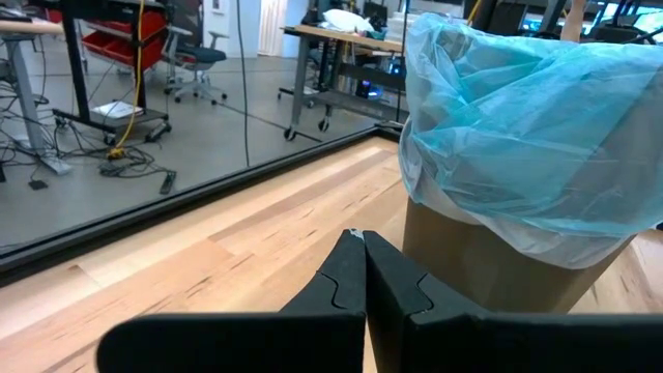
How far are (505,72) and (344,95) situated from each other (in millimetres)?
3580

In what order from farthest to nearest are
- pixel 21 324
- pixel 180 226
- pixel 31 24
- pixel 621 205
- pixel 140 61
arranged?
pixel 140 61 > pixel 31 24 > pixel 180 226 > pixel 21 324 > pixel 621 205

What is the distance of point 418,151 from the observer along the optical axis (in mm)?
269

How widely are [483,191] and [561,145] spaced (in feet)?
0.173

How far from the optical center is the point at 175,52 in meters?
3.681

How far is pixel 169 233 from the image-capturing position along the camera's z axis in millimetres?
353

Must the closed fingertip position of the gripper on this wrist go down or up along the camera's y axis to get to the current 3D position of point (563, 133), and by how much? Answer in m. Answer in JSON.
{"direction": "up", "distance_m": 0.052}

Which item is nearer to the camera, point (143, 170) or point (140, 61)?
point (143, 170)

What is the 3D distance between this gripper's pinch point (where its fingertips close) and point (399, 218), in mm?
354

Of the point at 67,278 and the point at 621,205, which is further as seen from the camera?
the point at 67,278

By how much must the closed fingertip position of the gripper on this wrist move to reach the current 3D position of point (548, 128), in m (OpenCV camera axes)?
(0.116, -0.055, 0.086)

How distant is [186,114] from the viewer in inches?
136.36

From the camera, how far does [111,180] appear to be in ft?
6.726

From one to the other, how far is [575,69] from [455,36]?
0.083m

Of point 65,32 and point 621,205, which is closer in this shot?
point 621,205

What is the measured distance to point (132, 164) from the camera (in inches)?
90.13

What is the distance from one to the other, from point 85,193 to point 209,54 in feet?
7.967

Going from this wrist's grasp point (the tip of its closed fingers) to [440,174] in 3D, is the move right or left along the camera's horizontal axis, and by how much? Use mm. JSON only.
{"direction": "right", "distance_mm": 68}

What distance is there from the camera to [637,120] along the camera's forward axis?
0.579 ft

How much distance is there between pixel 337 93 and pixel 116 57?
2.440m

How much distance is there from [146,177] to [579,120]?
2401 mm

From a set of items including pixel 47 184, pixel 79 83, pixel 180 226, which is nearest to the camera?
pixel 180 226

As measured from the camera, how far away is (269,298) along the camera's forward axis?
296 millimetres

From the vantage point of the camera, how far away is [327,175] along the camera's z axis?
541mm

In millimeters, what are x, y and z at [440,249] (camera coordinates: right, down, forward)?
(95, 53, 300)

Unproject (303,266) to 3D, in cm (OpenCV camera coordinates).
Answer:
(-3.2, 7.8, 34.0)

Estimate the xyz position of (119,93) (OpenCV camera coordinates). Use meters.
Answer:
(-2.170, -0.973, 3.360)
